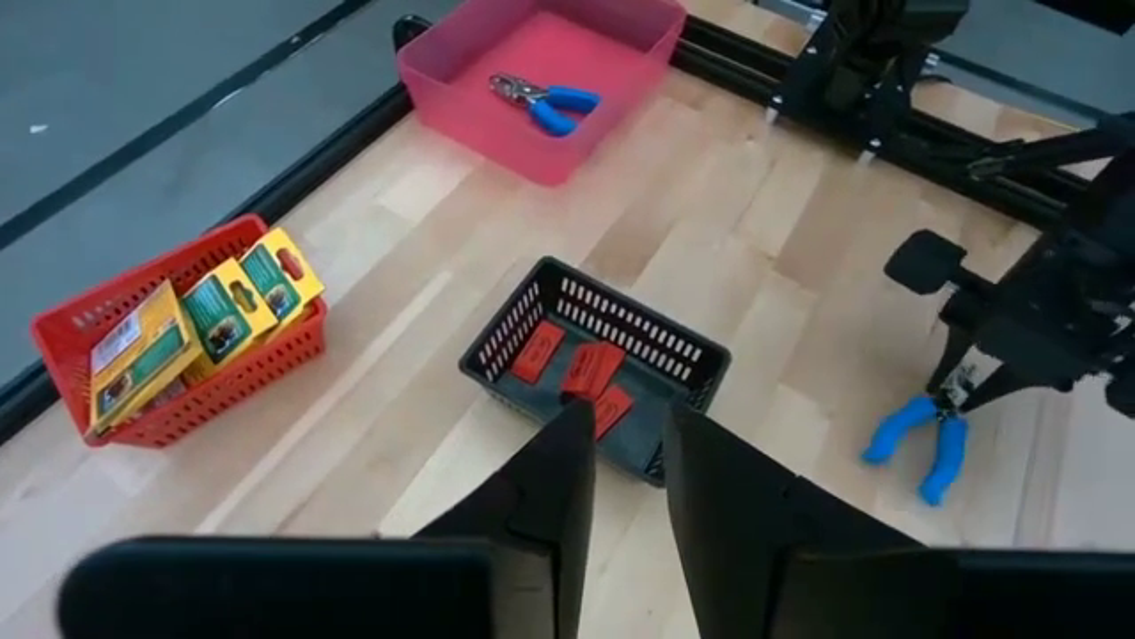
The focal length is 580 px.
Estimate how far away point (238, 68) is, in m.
1.944
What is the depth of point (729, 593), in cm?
7.2
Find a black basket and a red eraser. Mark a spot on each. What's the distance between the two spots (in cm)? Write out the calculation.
Black basket: at (671, 371), depth: about 44.0 cm
Red eraser: at (538, 352), depth: about 44.0 cm
Difference across the image: about 10.3 cm
Depth difference = 44.0 - 44.0 = 0.0 cm
Total distance = sqrt(difference across the image^2 + depth difference^2) = sqrt(10.3^2 + 0.0^2) = 10.3 cm
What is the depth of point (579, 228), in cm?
52.2
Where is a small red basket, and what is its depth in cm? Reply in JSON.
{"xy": [68, 329], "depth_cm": 38.3}
